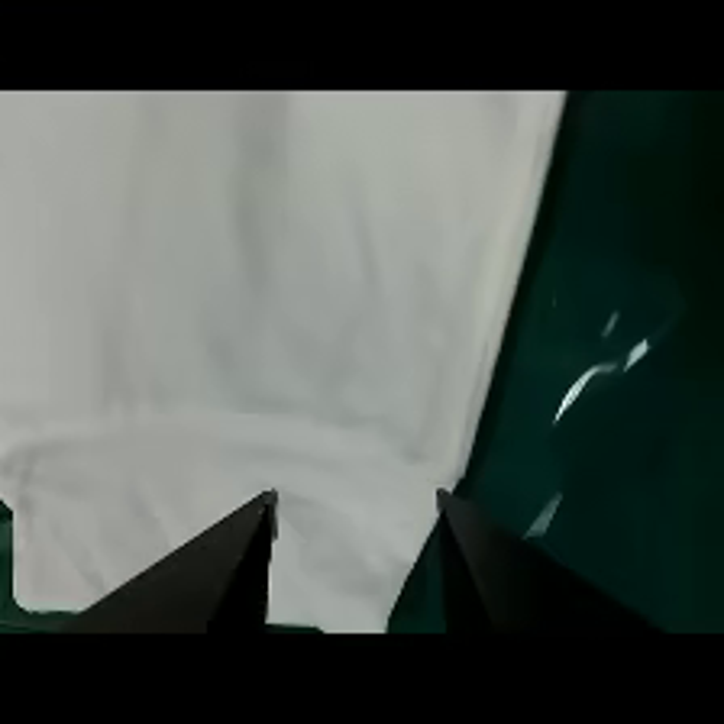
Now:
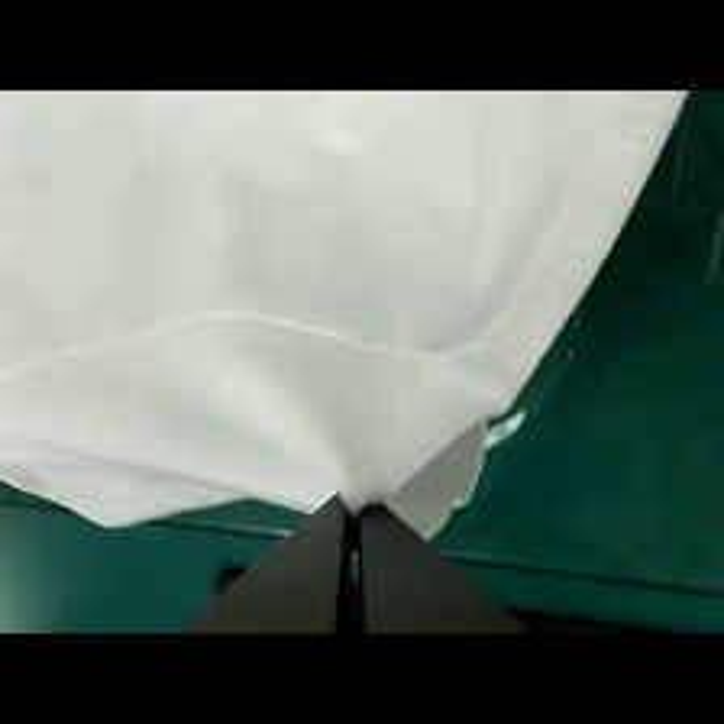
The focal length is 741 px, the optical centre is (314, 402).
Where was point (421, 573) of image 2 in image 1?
on the gripper
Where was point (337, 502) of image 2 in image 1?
on the gripper
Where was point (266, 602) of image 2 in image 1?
on the gripper
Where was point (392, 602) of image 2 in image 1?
on the gripper
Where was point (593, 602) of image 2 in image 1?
out of view
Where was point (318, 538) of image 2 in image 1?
on the gripper
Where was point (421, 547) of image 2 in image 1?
on the gripper
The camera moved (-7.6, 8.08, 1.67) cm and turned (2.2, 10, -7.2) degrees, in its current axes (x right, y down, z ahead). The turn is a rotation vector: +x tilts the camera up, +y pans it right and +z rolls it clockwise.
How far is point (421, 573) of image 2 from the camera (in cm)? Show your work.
Same point in image 1: it moves with the camera, so can't triangulate
Estimated depth ~ 12.1 cm
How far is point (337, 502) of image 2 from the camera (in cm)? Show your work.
Same point in image 1: it moves with the camera, so can't triangulate
Estimated depth ~ 15.7 cm
